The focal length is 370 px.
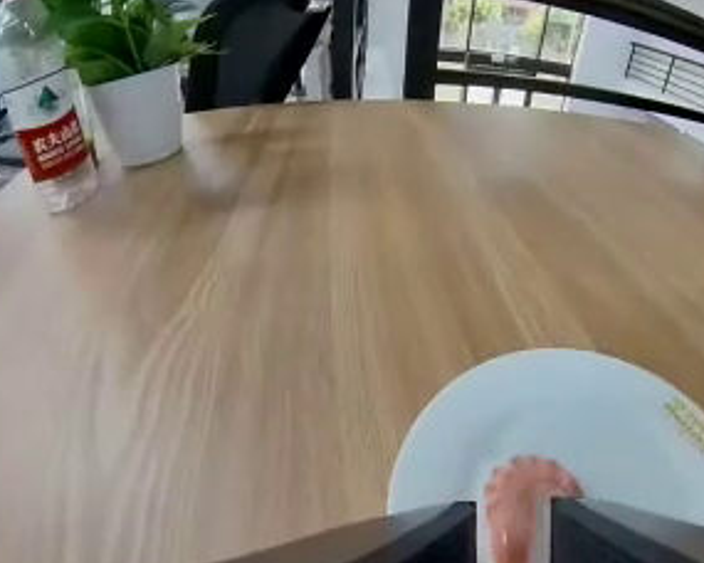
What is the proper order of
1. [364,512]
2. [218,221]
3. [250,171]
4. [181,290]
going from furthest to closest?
[250,171]
[218,221]
[181,290]
[364,512]

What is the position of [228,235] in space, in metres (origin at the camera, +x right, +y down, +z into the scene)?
(-0.092, -0.034, 0.297)

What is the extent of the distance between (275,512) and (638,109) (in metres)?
1.05

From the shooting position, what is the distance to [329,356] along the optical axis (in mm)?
193

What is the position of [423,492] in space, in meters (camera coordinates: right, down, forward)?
(0.023, 0.082, 0.131)

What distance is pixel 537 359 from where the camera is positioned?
159 millimetres

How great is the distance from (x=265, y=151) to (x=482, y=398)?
374 mm

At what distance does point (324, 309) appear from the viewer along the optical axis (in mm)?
221

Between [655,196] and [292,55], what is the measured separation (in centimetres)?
84.6

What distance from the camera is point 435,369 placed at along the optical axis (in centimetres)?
17.7

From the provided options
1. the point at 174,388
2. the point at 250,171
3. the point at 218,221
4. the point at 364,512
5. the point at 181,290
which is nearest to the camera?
the point at 364,512

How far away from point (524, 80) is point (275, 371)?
79.7 cm

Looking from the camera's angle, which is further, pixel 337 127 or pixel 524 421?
pixel 337 127

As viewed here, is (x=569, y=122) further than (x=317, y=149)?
Yes

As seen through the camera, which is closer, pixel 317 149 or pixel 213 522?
pixel 213 522

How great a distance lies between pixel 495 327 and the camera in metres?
0.19

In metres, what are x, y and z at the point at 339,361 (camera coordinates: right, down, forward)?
(-0.007, 0.039, 0.190)

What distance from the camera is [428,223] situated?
28.5 centimetres

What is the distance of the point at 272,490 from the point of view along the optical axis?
0.14 metres

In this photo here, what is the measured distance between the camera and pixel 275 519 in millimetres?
134

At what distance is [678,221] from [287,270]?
36.1 cm

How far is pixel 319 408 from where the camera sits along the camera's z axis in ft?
0.56

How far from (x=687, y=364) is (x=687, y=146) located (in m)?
0.63
